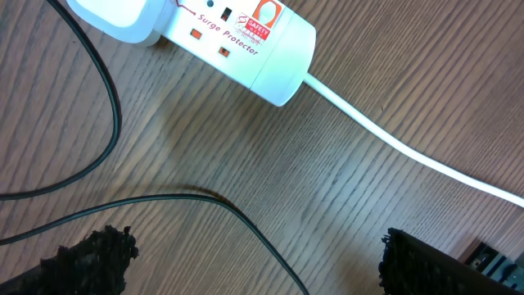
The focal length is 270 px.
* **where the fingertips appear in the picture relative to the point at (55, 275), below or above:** Above.
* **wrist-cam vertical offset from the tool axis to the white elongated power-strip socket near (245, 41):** Up 61 mm.
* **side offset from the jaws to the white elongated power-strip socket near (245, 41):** Left 11 mm.
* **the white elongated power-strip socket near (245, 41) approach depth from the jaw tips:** 128 mm.
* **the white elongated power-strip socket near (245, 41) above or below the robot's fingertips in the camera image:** Above.
